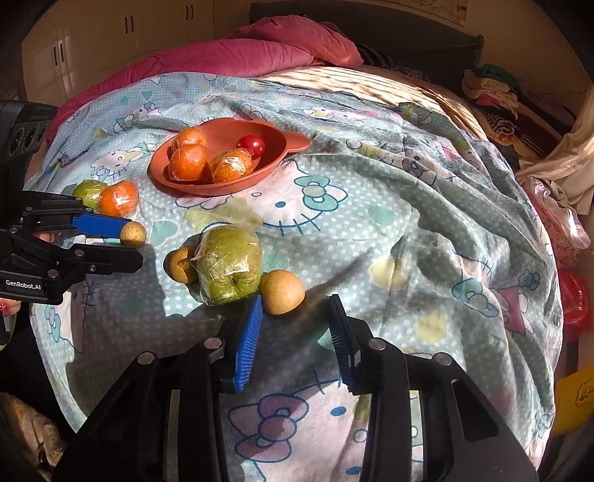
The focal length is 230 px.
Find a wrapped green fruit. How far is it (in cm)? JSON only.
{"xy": [228, 263], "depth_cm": 11.1}
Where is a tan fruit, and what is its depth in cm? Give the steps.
Pixel: (283, 291)
Endpoints: (277, 269), (288, 312)
Size in pixels = √((288 - 277)² + (312 - 269)²) = 44 px
Physical size ≈ 2.4 cm
Depth = focal length × physical size / size in pixels = 230 × 2.4 / 44 = 12.5 cm
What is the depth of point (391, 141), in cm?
26.1
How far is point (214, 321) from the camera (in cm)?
12.0
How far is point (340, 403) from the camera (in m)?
0.092
